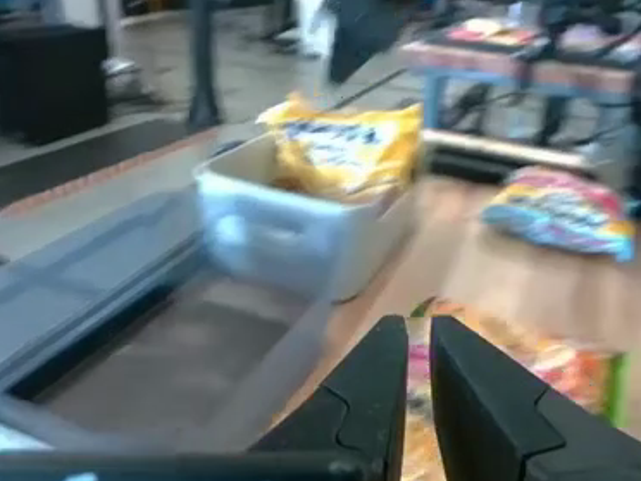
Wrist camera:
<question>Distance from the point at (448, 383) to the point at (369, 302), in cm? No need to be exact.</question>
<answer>34 centimeters.</answer>
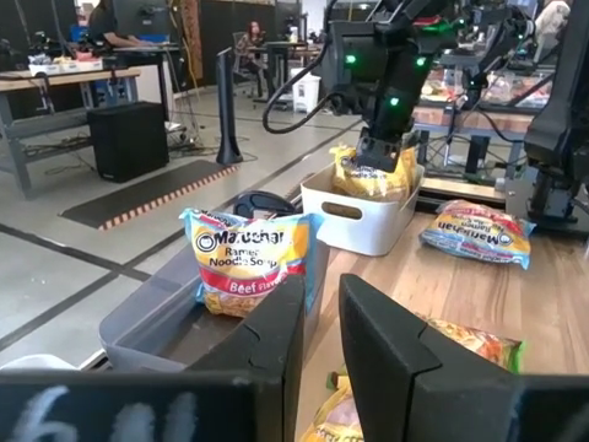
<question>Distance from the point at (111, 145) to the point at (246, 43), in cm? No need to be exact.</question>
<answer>276 centimeters.</answer>
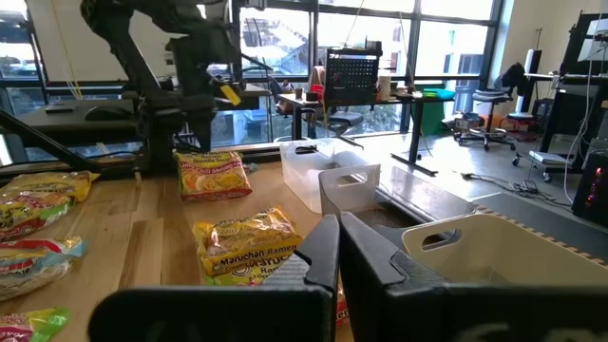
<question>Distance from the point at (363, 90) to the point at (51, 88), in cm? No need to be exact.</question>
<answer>253 centimeters.</answer>
